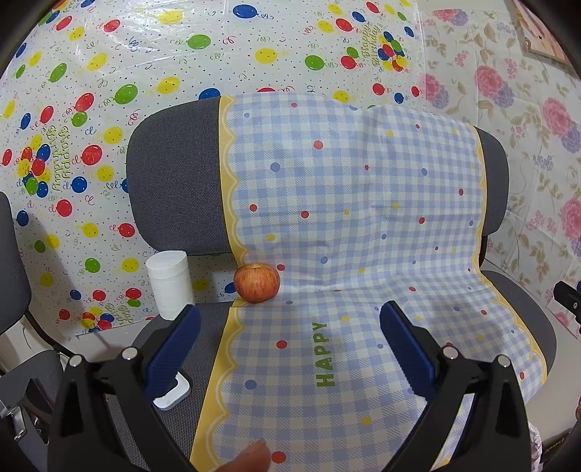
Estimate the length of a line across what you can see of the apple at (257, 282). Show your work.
True size ≈ 8.1 cm
Edge pixels: (234, 286), (280, 279)
Apparent size = sqrt((280 - 234)^2 + (286 - 279)^2) = 47 px
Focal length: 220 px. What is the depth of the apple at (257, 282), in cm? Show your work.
Distance from the camera = focal length * true size / apparent size = 220 * 8.1 / 47 = 37.9 cm
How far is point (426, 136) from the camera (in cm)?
34.8
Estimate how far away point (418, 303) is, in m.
0.343
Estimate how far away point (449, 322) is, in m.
0.297
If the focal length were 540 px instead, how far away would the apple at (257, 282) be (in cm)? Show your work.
Distance from the camera = focal length * true size / apparent size = 540 * 8.1 / 47 = 93.1 cm
